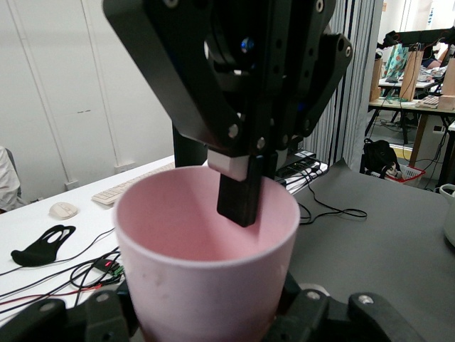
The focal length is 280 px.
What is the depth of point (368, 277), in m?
0.62
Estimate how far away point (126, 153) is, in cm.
238.9
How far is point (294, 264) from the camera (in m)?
0.67
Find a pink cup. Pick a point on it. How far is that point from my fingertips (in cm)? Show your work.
Where the fingertips would meet: at (212, 278), depth ≈ 16.4 cm
Pink cup: at (206, 276), depth ≈ 8.3 cm
Ahead = object depth - fingertip depth = 8.3 - 16.4 = -8.1 cm
Right of the fingertips ≈ 0.3 cm
Down from the fingertips ≈ -3.2 cm
Total distance = √(ahead² + right² + down²) = √((-8.1)² + 0.3² + (-3.2)²) = 8.7 cm
